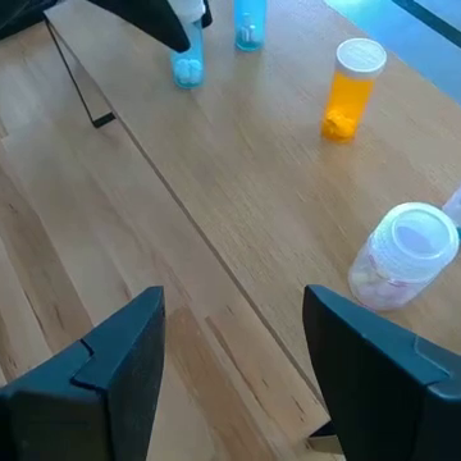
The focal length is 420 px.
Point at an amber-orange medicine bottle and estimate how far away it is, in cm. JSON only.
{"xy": [360, 53], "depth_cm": 22.3}
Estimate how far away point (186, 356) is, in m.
0.362
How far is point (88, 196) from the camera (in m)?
0.445
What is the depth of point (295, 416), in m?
0.335
